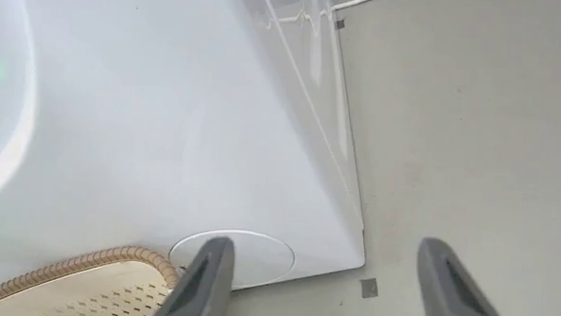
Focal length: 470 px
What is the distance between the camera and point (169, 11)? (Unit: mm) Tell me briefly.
From the lens, point (169, 11) is about 236 millimetres away.
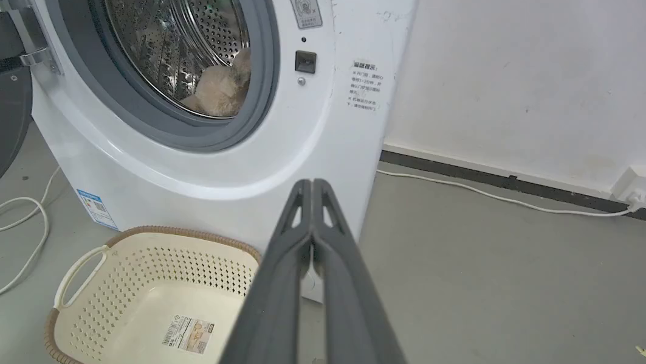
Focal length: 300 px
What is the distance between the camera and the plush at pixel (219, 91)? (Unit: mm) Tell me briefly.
From the lens, the plush at pixel (219, 91) is about 527 millimetres away.
